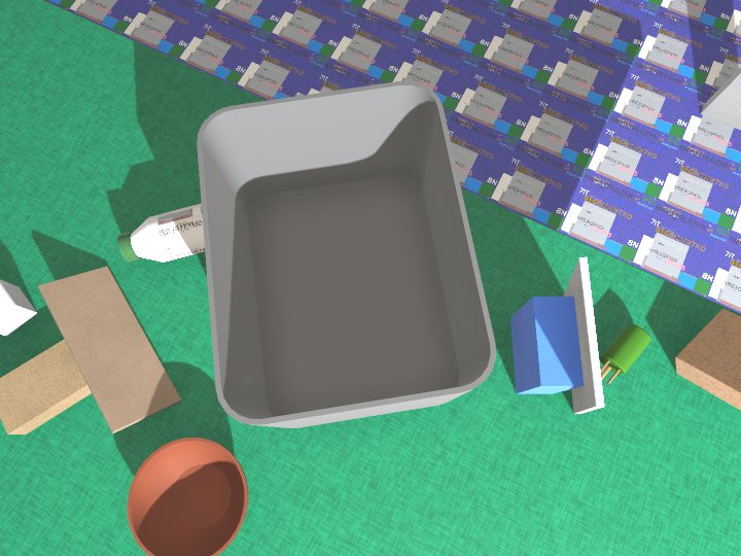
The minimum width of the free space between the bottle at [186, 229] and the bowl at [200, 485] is 189 millimeters.
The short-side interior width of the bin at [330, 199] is 201 millimeters.
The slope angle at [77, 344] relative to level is 33°.
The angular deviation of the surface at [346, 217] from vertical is 90°.
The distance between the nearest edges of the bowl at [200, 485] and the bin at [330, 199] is 42 millimeters.
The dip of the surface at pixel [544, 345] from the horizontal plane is 0°.
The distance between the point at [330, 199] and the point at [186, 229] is 161 millimeters.
